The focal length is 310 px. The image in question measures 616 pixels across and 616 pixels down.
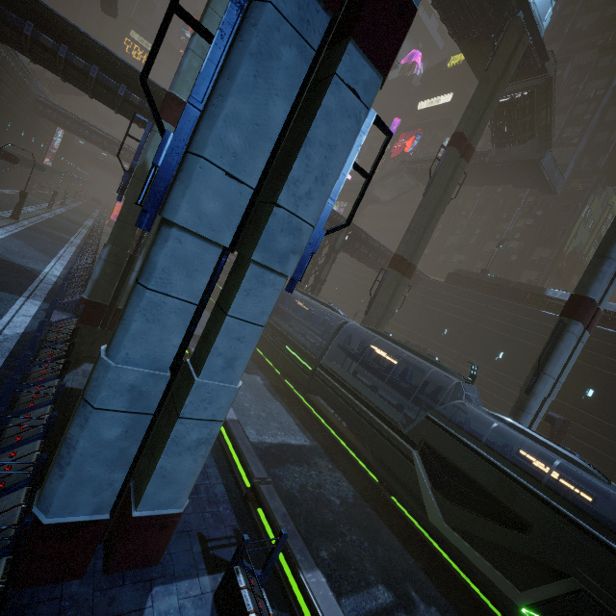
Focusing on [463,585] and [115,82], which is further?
[115,82]

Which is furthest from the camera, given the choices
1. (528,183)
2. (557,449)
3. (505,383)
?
(528,183)

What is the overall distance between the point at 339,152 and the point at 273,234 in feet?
5.44

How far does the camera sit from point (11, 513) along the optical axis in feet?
15.3

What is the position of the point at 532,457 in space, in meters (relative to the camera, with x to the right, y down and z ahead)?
(6.60, 4.40, 9.05)

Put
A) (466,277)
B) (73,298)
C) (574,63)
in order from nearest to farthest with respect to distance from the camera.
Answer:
1. (73,298)
2. (466,277)
3. (574,63)

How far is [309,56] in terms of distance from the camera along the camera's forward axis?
414cm

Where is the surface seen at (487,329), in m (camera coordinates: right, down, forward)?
(16.23, 1.96, 27.84)

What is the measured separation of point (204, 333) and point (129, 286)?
10342 mm

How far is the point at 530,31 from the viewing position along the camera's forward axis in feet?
75.8

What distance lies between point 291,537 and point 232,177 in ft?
28.2

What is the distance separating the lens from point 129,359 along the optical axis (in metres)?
4.21

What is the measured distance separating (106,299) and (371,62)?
523 inches

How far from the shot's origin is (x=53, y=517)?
4.29 m

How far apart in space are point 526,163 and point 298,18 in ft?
117

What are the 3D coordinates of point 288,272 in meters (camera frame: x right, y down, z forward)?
(-0.32, -0.57, 5.00)

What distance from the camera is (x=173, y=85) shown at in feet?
39.9

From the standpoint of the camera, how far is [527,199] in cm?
3853

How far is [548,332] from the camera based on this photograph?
24359 millimetres

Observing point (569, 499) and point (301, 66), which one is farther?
point (569, 499)

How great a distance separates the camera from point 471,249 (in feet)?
138

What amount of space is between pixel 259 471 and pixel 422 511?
20.2 ft

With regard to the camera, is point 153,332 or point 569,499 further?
point 569,499
